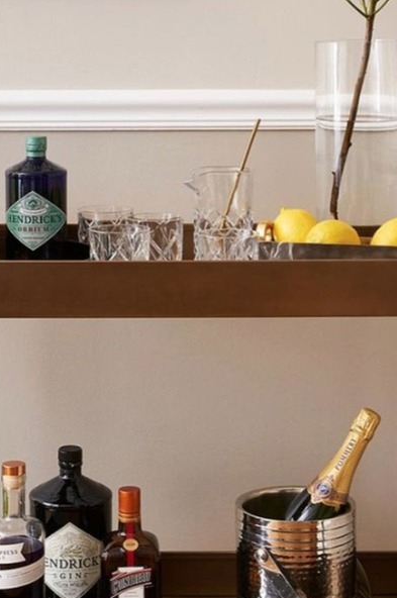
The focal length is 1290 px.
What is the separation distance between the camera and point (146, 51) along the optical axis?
2.03 meters

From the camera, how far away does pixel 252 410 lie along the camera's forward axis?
6.93 ft

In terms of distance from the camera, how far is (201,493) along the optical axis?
213 centimetres

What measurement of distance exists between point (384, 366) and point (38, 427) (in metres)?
0.57

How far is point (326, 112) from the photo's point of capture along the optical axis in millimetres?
1833

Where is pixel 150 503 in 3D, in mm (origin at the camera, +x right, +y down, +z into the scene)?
(-79, 333, 2132)

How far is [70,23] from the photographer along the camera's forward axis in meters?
2.02

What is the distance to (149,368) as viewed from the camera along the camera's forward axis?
6.89 ft

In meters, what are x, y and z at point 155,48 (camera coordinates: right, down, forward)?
(-0.07, -0.40, 2.03)

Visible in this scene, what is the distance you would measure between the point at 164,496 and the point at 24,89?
0.70 meters

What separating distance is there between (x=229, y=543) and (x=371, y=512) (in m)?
0.24

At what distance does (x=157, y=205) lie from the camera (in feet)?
6.76

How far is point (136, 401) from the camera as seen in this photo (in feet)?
6.92

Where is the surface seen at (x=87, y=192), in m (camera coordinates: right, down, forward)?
(-0.18, -0.17, 2.06)

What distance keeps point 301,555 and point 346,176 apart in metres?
0.52

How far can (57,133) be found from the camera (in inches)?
80.6

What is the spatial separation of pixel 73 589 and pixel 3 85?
789 mm

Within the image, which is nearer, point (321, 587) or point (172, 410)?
point (321, 587)

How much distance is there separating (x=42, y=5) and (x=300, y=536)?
91 cm

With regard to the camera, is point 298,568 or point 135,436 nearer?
point 298,568

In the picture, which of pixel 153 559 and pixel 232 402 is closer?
pixel 153 559
